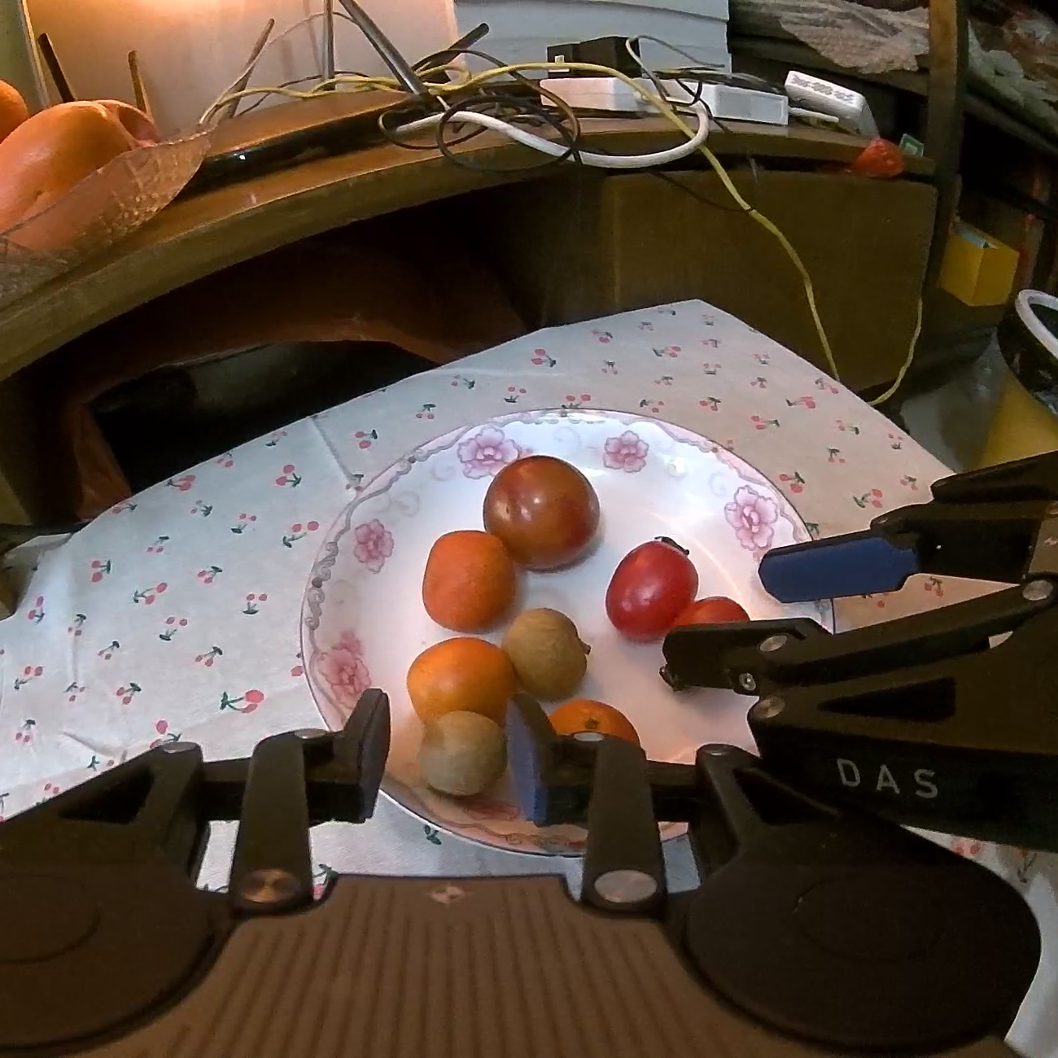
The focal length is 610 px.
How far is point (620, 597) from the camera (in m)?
0.197
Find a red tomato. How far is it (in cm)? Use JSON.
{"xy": [655, 582], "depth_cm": 19.2}
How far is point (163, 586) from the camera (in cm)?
26.8
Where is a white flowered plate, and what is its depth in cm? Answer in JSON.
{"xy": [660, 479], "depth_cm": 24.1}
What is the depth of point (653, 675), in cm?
19.8
